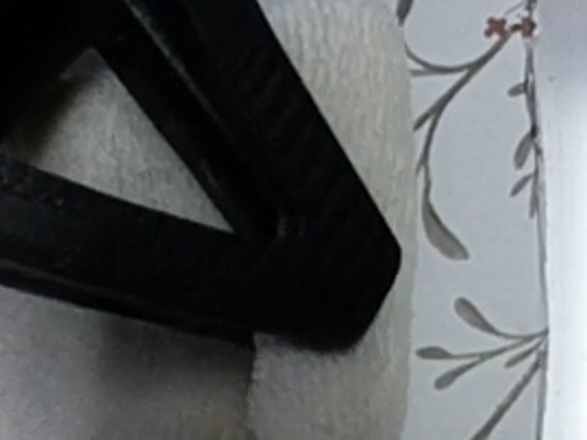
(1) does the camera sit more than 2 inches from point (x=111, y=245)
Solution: Yes
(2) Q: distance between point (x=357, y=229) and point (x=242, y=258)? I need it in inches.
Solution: Estimated: 0.7 inches.
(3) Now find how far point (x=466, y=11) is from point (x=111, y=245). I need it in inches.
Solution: Somewhere around 3.0 inches.
